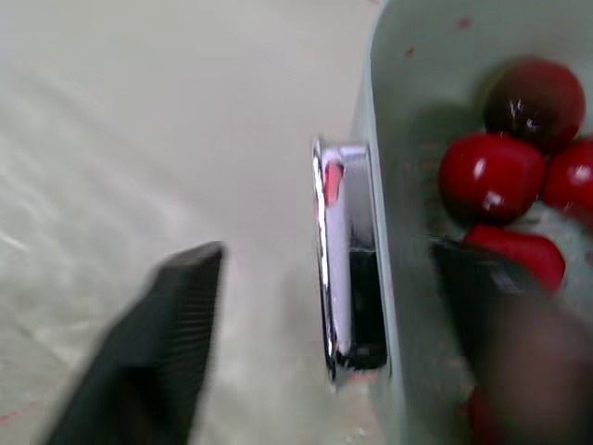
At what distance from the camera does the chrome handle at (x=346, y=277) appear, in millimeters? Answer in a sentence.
From the viewpoint of this photo, the chrome handle at (x=346, y=277) is 76 mm away.
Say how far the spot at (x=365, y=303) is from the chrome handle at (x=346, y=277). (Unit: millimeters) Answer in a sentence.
The vector from the spot at (x=365, y=303) to the chrome handle at (x=346, y=277) has a length of 7 mm.
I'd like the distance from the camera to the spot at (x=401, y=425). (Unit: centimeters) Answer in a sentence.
The camera is separated from the spot at (x=401, y=425) by 7.3 cm.
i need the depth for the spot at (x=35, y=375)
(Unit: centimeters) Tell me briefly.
The depth of the spot at (x=35, y=375) is 12.0 cm.
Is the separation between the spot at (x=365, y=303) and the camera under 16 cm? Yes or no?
Yes
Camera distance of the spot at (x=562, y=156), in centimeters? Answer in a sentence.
From where the picture was taken, the spot at (x=562, y=156) is about 12.0 cm away.
